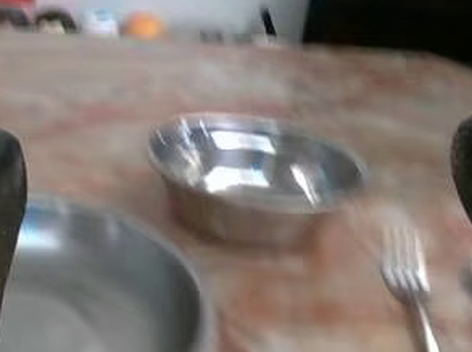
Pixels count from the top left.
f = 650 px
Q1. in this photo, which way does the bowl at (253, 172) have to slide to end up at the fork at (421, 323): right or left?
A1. right

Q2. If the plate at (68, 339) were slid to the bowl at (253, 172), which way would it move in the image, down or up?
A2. up

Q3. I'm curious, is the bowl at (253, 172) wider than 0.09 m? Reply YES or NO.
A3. YES

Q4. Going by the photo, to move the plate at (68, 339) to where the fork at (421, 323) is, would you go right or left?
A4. right

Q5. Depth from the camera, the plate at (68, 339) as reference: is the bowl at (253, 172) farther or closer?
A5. farther

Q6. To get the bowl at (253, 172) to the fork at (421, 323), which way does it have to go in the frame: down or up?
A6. down

